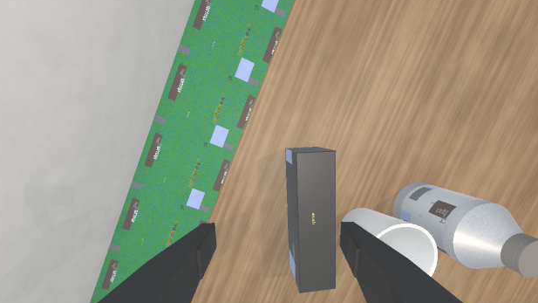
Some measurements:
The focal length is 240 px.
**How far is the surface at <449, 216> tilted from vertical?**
~0 degrees

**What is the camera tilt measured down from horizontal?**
~83 degrees

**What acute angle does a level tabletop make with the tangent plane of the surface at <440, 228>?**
~90 degrees

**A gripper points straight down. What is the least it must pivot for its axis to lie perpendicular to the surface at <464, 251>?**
~55 degrees

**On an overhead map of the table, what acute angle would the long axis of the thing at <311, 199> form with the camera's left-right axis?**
~88 degrees

